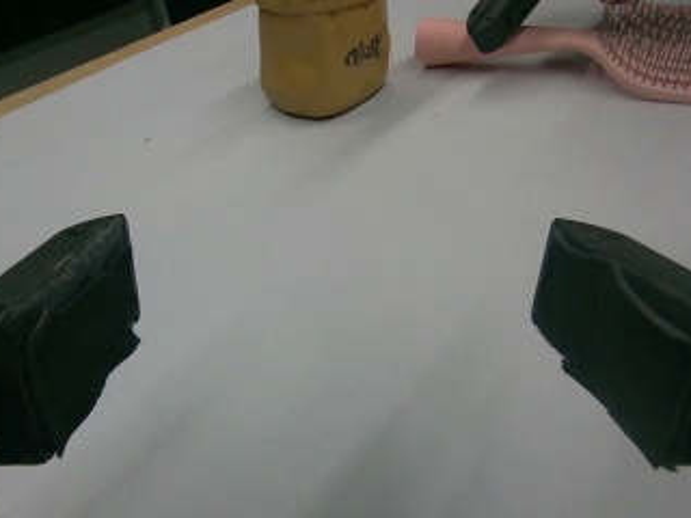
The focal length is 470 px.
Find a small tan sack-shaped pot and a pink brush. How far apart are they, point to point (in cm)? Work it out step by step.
Small tan sack-shaped pot: at (324, 37), depth: about 25.3 cm
Pink brush: at (676, 52), depth: about 26.0 cm
Difference across the image: about 19.7 cm
Depth difference = 26.0 - 25.3 = 0.7 cm
Distance = sqrt(difference across the image^2 + depth difference^2) = sqrt(19.7^2 + 0.7^2) = 19.7 cm
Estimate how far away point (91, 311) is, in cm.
7.8
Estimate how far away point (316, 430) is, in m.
0.14
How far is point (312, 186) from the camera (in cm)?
23.6
